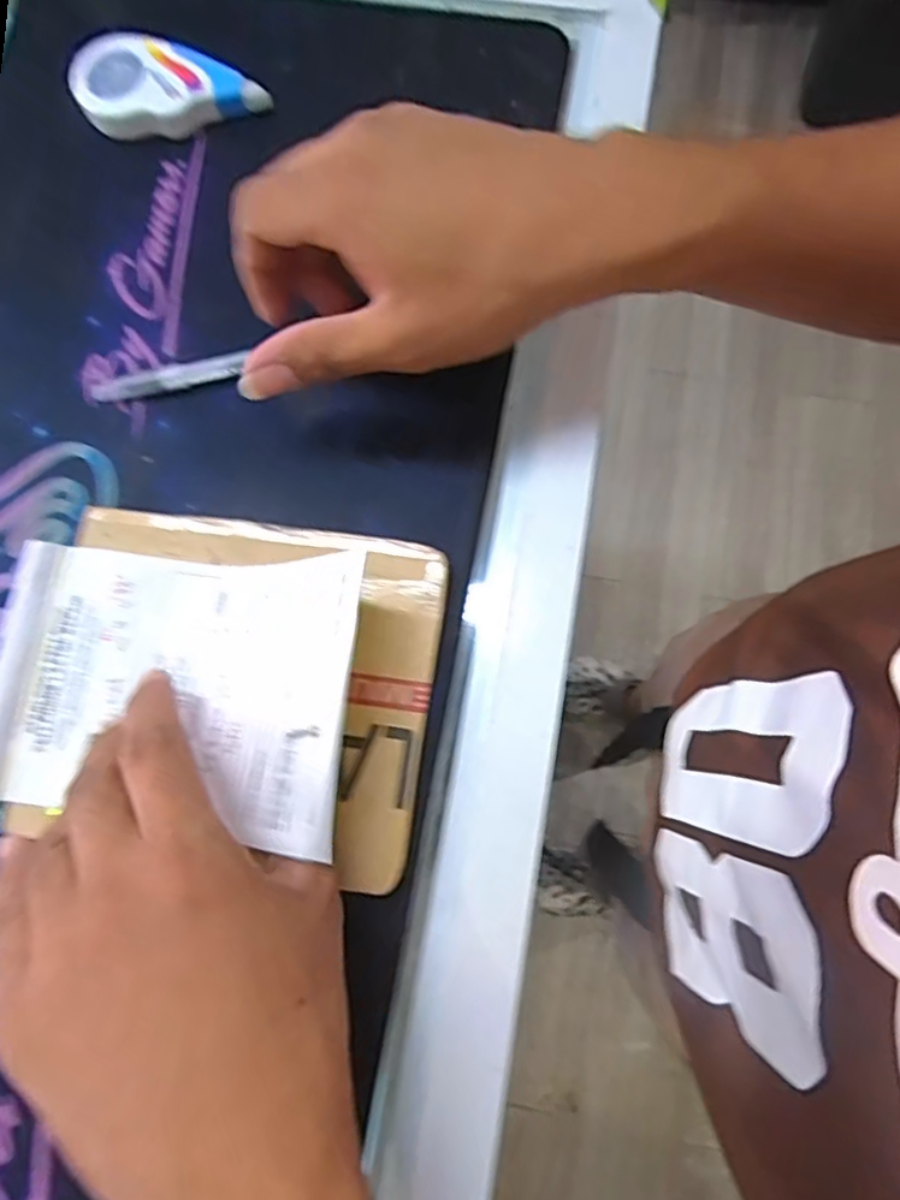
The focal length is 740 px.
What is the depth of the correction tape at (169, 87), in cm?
35.7
